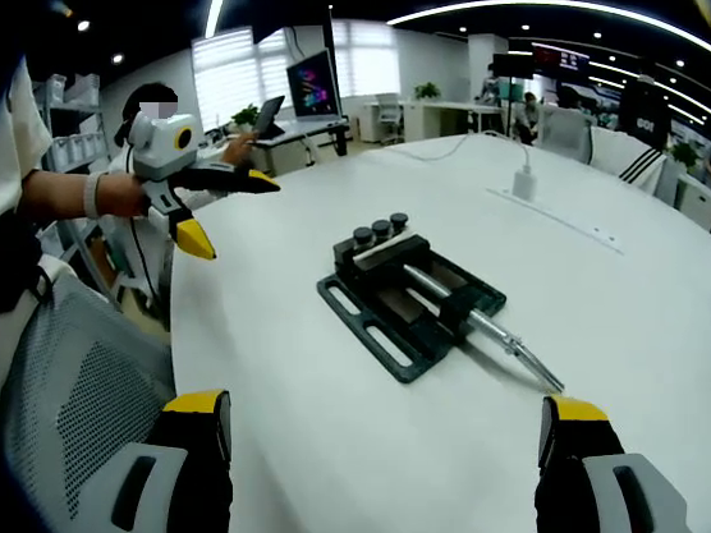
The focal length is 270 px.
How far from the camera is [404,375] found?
18.9 cm

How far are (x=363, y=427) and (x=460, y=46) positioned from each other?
6370mm

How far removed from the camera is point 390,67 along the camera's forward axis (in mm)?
3802

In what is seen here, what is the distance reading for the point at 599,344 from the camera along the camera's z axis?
16.8 cm

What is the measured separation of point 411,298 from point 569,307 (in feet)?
0.564

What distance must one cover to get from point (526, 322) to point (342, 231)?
27.2 cm

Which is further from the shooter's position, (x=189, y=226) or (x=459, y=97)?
(x=459, y=97)

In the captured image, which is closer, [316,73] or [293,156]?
[316,73]

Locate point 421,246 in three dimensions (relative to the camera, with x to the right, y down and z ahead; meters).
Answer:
(0.066, -0.020, 0.265)

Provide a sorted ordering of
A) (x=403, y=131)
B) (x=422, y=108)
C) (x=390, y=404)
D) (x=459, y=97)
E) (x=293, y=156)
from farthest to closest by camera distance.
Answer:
(x=459, y=97), (x=403, y=131), (x=422, y=108), (x=293, y=156), (x=390, y=404)

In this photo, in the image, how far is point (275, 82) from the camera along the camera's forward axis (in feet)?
11.071

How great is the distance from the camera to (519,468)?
0.114 meters

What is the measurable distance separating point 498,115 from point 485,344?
4270 millimetres

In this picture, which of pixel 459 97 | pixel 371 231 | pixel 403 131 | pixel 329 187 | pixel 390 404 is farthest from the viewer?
pixel 459 97

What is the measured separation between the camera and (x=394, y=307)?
0.222 meters

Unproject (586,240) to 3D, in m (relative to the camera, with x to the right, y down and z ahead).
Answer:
(0.342, -0.039, 0.296)

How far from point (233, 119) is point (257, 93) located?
3.584 ft

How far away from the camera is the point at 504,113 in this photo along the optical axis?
3.070 meters

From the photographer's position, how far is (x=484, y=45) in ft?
11.549

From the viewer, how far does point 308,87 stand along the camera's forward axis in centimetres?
79.5

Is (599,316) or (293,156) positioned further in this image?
(293,156)

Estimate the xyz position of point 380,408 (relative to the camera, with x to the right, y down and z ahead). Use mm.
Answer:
(16, 102, 175)

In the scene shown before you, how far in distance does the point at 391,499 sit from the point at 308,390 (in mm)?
105
